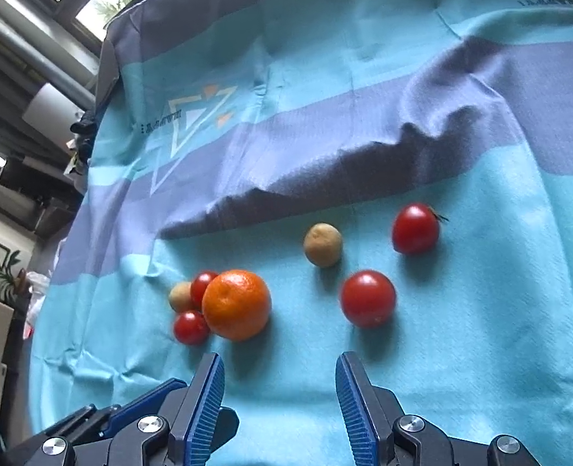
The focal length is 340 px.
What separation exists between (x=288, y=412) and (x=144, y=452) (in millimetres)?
132

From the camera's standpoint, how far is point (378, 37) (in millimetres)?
336

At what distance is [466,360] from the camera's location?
0.141m

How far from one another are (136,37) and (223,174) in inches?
16.94

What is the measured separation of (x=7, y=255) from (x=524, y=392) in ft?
8.511

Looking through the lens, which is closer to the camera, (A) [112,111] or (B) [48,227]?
(A) [112,111]

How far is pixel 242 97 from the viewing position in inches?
16.80

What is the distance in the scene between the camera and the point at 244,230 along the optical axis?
26.2 centimetres

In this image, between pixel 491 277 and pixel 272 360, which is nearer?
pixel 491 277

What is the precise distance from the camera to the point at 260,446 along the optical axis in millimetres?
163

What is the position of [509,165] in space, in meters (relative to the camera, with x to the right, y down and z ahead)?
(0.120, -0.040, 0.151)

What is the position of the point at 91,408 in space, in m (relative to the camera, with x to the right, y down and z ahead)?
(-0.126, 0.108, 0.167)

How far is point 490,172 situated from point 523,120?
80mm

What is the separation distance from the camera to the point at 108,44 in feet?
1.733

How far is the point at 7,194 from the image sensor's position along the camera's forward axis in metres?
1.705

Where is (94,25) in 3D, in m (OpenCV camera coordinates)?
(-0.781, -0.903, 1.042)

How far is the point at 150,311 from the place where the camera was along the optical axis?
25.9 centimetres

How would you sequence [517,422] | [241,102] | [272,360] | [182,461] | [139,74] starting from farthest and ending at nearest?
[139,74]
[241,102]
[272,360]
[517,422]
[182,461]

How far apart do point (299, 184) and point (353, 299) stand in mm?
97

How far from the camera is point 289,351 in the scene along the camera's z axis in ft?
0.659

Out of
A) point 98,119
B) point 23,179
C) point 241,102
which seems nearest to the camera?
point 241,102

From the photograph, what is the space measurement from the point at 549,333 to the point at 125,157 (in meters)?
0.592

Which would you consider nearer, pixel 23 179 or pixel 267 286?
pixel 267 286
